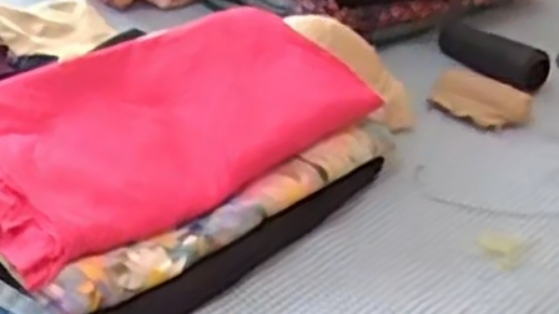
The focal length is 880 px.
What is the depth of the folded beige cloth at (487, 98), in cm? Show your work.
Opposite edges: (434, 83), (529, 120)
Actual size ≈ 9.1 cm
Apparent size = √((529 − 434)² + (120 − 83)²) = 102 px
Depth = focal length × actual size / apparent size = 880 × 9.1 / 102 = 78.5 cm
